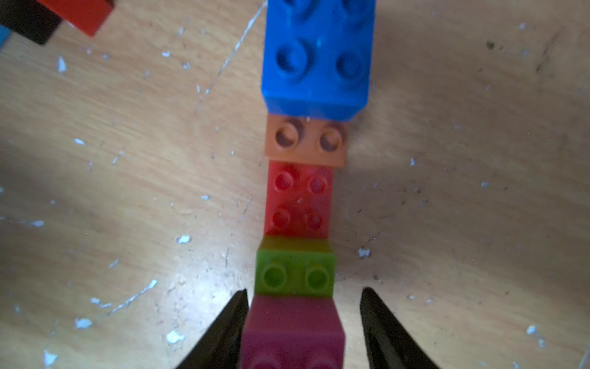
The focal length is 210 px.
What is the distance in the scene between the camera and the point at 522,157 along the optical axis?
5.00 inches

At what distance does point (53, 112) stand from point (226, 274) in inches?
4.91

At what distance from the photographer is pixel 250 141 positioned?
0.117m

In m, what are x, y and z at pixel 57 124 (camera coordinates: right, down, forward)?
(-0.130, -0.029, 0.112)

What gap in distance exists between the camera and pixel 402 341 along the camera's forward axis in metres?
0.066

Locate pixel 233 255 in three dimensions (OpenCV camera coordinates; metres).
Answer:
(-0.037, 0.039, 0.119)

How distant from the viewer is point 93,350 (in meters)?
0.116

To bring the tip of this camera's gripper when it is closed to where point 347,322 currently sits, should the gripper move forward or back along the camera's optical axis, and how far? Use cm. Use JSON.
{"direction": "forward", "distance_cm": 2.8}

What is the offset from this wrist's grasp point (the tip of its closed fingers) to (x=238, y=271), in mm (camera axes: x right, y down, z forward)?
(-35, -3, 24)

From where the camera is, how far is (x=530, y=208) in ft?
0.421

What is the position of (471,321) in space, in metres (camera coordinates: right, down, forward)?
(0.108, 0.080, 0.128)

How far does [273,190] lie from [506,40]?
16.3 cm

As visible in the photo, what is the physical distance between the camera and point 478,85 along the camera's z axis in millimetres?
124

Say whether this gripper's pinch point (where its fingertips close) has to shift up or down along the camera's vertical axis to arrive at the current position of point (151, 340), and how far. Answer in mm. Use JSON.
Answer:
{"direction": "down", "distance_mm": 33}

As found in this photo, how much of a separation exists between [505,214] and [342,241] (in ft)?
0.337

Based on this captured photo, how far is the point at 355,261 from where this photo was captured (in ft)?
0.403

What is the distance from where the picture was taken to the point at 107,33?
0.366ft

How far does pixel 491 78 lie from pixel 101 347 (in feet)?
0.886

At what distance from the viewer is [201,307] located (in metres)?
0.119

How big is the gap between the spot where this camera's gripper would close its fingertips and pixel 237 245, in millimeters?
45

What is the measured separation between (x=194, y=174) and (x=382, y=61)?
124 mm

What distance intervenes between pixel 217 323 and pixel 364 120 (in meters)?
0.116
